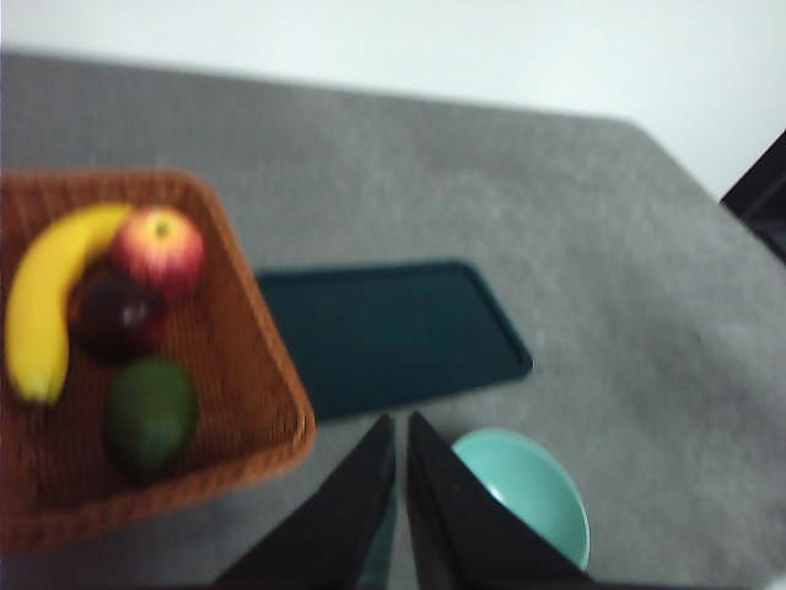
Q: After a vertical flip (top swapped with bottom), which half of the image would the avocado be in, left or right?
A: Left.
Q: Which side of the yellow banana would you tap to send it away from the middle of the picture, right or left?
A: Right.
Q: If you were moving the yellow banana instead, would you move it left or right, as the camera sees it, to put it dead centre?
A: Right.
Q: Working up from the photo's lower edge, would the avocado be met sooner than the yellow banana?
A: Yes.
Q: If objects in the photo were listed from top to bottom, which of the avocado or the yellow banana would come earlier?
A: The yellow banana.
